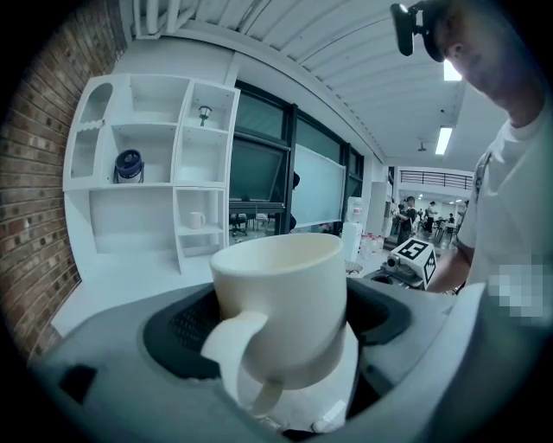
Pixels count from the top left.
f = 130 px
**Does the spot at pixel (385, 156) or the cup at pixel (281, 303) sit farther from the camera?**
That would be the spot at pixel (385, 156).

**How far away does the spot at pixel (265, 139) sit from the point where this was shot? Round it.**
140 centimetres from the camera.

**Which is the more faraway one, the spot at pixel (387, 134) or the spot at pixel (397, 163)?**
That's the spot at pixel (397, 163).

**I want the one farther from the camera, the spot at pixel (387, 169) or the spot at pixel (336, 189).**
That would be the spot at pixel (387, 169).

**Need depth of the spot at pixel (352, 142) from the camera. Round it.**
Approximately 250 centimetres.

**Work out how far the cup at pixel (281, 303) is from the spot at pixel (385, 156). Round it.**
Just about 520 centimetres.

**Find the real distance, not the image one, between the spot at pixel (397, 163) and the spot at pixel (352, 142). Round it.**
Approximately 228 centimetres.

